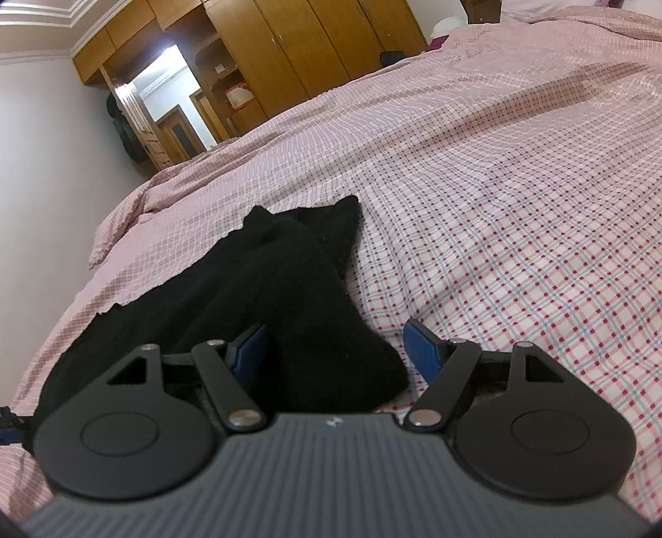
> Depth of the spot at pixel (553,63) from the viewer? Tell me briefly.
35.9 centimetres or so.
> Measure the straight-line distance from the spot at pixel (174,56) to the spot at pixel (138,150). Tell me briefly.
About 127.1 centimetres, straight-line.
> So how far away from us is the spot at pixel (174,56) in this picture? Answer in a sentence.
It's roughly 262.3 centimetres from the lens.
